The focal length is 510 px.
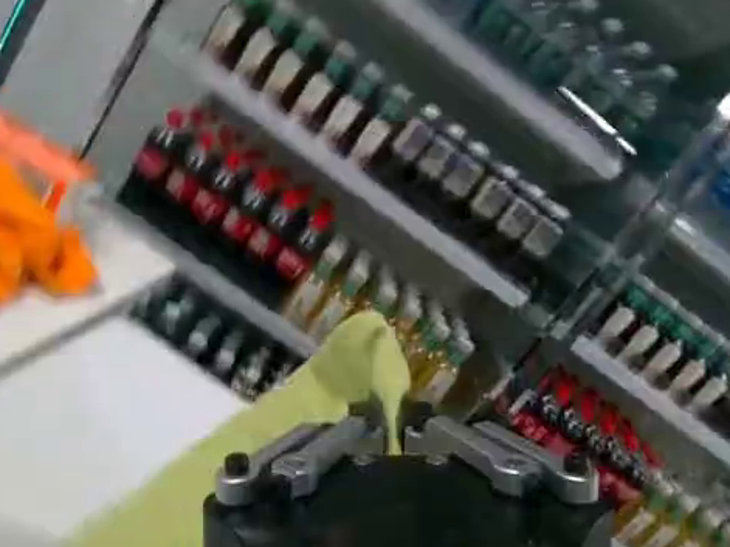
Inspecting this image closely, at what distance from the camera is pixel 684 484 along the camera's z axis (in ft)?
4.488

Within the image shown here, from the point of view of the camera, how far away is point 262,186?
43.30 inches

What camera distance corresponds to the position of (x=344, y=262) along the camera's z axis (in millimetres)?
1154

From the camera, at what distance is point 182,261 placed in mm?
1078

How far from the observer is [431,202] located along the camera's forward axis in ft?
3.768

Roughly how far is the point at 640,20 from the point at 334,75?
725mm

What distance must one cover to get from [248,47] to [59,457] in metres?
0.901

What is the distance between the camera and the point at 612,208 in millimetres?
1075

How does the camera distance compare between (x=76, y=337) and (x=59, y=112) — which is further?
(x=59, y=112)

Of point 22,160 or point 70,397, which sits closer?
point 70,397

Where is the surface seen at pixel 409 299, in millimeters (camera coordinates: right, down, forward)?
(104, 62, 1194)

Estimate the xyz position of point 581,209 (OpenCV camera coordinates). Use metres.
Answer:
(0.496, -0.145, 1.177)

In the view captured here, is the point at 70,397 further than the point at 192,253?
No

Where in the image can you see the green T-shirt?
(312,399)

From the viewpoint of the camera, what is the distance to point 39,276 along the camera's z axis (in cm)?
57.6

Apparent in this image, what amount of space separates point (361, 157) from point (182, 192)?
0.388 m

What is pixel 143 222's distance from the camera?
1.081 m

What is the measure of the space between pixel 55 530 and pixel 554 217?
1.067 meters
